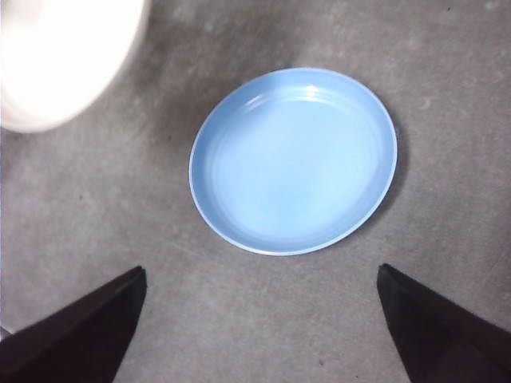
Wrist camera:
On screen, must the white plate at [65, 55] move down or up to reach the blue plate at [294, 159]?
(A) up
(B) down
B
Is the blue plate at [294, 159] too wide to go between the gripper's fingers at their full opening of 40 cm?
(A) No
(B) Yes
A
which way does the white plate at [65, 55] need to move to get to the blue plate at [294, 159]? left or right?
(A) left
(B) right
B
